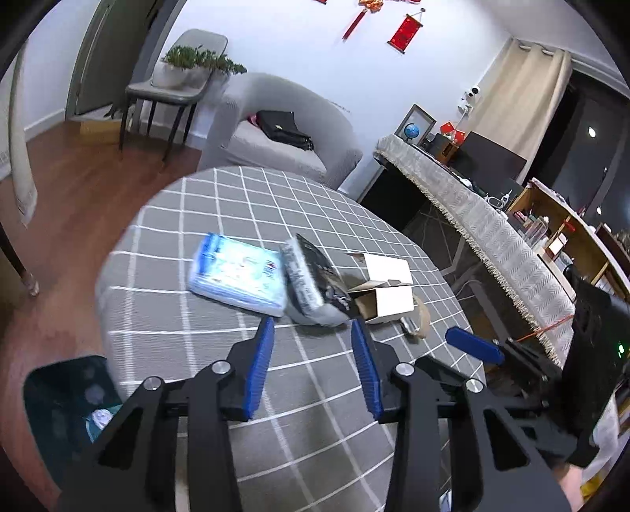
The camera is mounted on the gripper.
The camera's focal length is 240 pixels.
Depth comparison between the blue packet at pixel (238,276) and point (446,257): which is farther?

Point (446,257)

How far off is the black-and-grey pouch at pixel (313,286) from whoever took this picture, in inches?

6.7 in

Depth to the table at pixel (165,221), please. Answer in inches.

7.4 in

